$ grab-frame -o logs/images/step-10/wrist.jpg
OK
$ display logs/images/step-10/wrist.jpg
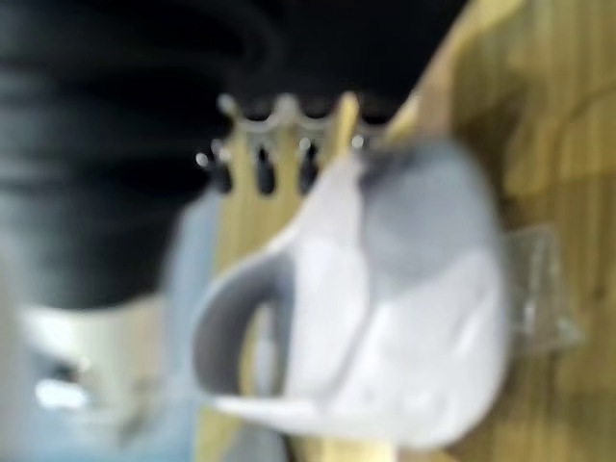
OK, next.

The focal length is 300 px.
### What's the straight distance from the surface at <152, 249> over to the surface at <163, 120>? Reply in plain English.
Measured in 3D, the distance from the surface at <152, 249> to the surface at <163, 120> is 6.2 centimeters.

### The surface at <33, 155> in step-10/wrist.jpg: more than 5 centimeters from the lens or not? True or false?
True.

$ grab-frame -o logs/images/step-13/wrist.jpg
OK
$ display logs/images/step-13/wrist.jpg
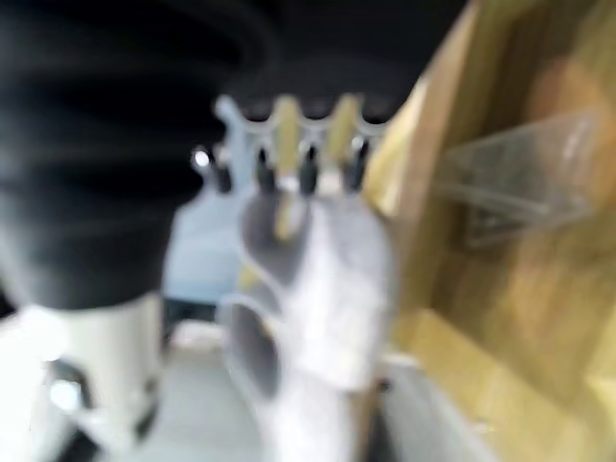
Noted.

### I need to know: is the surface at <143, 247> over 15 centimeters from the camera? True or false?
False.

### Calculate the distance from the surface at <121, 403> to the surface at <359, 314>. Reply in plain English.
Measured point to point, the surface at <121, 403> and the surface at <359, 314> are 11.9 centimeters apart.

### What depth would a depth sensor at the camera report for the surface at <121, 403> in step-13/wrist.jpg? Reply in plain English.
The surface at <121, 403> in step-13/wrist.jpg appears at a camera distance of 13.9 centimeters.

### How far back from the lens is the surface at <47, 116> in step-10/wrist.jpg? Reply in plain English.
The surface at <47, 116> in step-10/wrist.jpg sits 7.2 centimeters from the camera.

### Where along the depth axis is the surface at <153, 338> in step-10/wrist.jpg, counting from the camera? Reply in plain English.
The depth of the surface at <153, 338> in step-10/wrist.jpg is 15.9 centimeters.

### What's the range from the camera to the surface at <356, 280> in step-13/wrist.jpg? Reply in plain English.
The camera sees the surface at <356, 280> in step-13/wrist.jpg at a depth of 15.4 centimeters.

